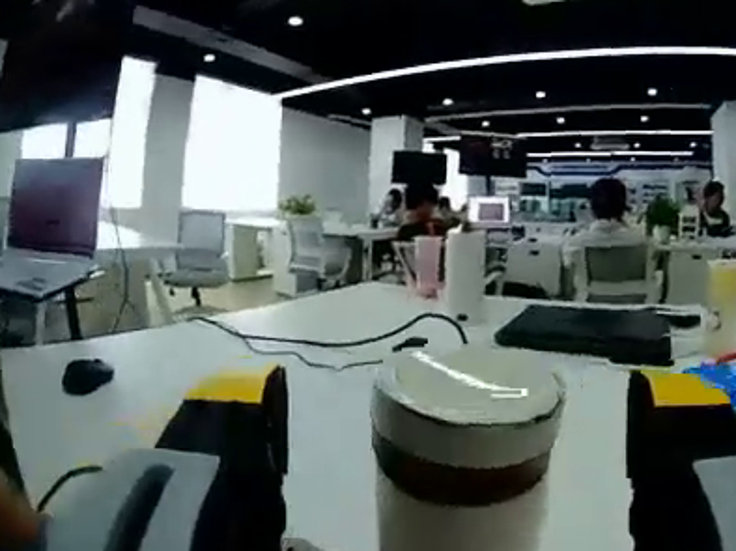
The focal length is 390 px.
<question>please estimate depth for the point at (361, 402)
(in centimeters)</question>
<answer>Somewhere near 54.2 centimeters.</answer>
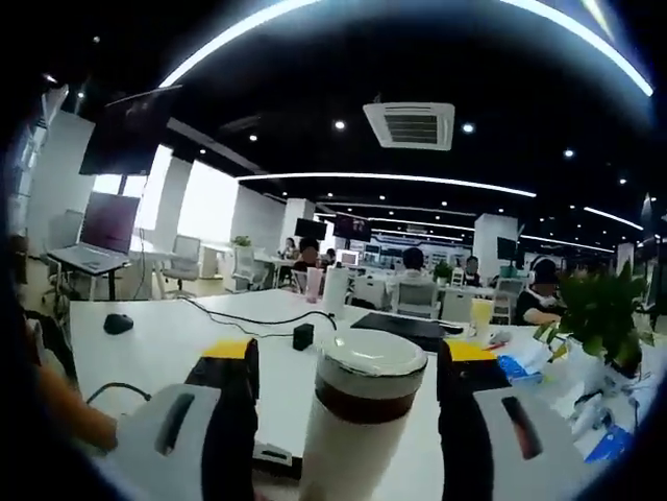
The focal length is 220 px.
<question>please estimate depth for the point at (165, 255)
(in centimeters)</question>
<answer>Somewhere near 170.5 centimeters.</answer>
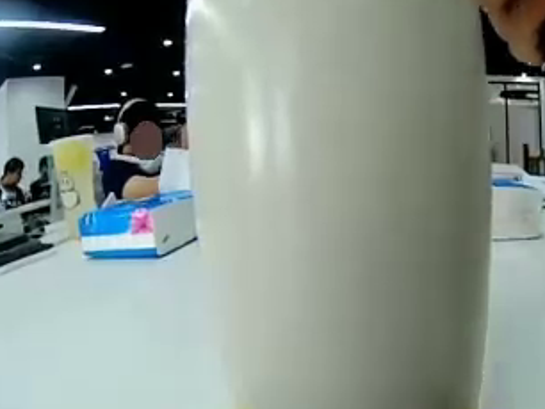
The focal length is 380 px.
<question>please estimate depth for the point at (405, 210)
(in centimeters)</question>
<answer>Somewhere near 5.8 centimeters.</answer>
